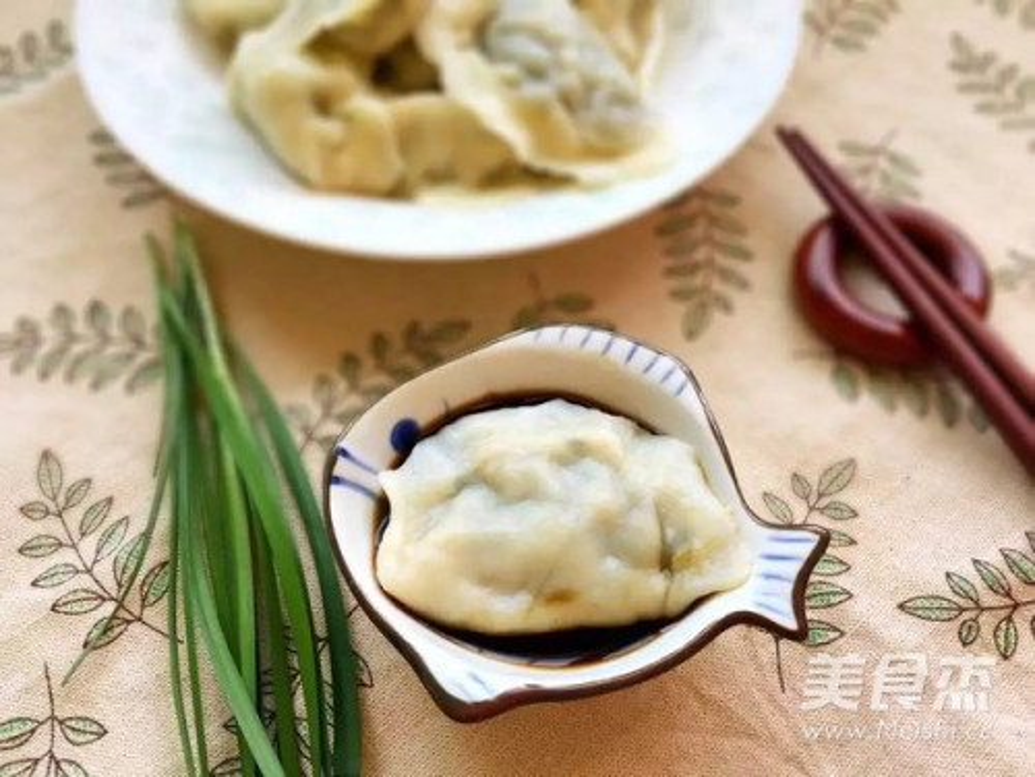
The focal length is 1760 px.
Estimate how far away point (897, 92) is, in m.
0.595
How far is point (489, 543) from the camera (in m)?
0.415
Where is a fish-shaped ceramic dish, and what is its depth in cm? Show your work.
Position in the image: (615, 392)
Edge pixels: (330, 475), (818, 558)
Apparent span = √((818 − 330)² + (558 − 475)²) = 495 px
True span ≈ 12.0 cm
Depth = focal length × true span / apparent span = 1760 × 12.0 / 495 = 42.7 cm
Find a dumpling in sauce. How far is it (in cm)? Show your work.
Position in the image: (555, 525)
Edge pixels: (390, 521), (737, 529)
Apparent span = √((737 − 390)² + (529 − 521)²) = 347 px
True span ≈ 8.3 cm
Depth = focal length × true span / apparent span = 1760 × 8.3 / 347 = 42.1 cm
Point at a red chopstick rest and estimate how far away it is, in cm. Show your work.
Position in the image: (864, 318)
Edge pixels: (800, 305), (982, 262)
Apparent span = √((982 − 800)² + (305 − 262)²) = 187 px
True span ≈ 5.5 cm
Depth = focal length × true span / apparent span = 1760 × 5.5 / 187 = 51.8 cm
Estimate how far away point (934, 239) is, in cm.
53.4
